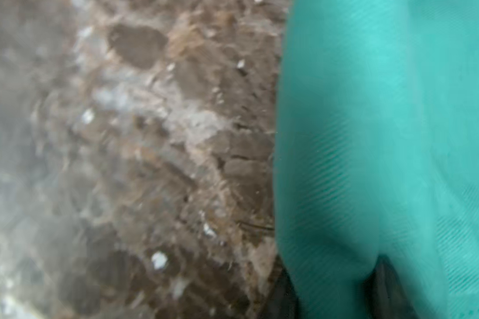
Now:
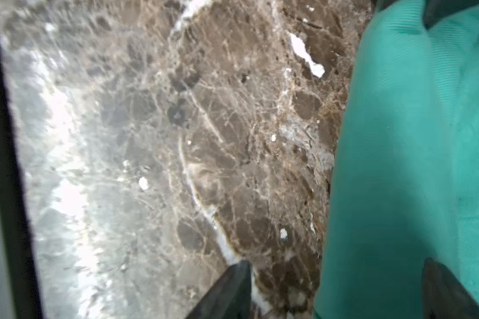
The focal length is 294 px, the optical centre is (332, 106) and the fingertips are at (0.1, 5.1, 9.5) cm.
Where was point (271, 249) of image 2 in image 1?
[142, 292]
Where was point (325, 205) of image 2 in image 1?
[220, 190]
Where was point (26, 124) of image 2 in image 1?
out of view
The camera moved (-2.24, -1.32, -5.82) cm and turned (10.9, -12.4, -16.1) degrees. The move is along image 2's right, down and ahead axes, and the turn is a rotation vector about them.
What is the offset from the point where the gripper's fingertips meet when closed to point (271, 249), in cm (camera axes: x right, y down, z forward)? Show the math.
In image 1: (142, 292)
Lens distortion: small
Corrected for the turn = (142, 292) rotated by (-10.9, 12.4, 16.1) degrees = (156, 294)
Disparity in x = 156 - 271 = -115 px
Pixels from centre = 156 - 332 = -176 px
Depth = (focal length * move right - pixels from centre * move ahead) / disparity = (294 * (-2.24) - (-176) * (-5.82)) / (-115) = (-658.56 - 1024.32) / (-115) = -1682.88 / (-115) = 14.6 cm
Right of the camera ~ -3.1 cm
Down from the camera ~ 6.6 cm
From the fingertips = (right, down, depth) - fingertips = (-3.1, 6.6, 14.6) - (0.1, 5.1, 9.5) = (-3.2, 1.5, 5.1) cm
If I closed now, would that point be between the fingertips? no
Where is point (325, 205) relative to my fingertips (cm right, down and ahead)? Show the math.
In image 1: (220, 190)
Lens distortion: small
Corrected for the turn = (220, 190) rotated by (-10.9, 12.4, 16.1) degrees = (257, 220)
Disparity in x = 257 - 325 = -68 px
Pixels from centre = 257 - 332 = -75 px
Depth = (focal length * move right - pixels from centre * move ahead) / disparity = (294 * (-2.24) - (-75) * (-5.82)) / (-68) = (-658.56 - 436.5) / (-68) = -1095.06 / (-68) = 16.1 cm
Right of the camera ~ -0.4 cm
Down from the camera ~ 5.1 cm
From the fingertips = (right, down, depth) - fingertips = (-0.4, 5.1, 16.1) - (0.1, 5.1, 9.5) = (-0.5, 0.0, 6.6) cm
If I closed now, would that point be between the fingertips? no
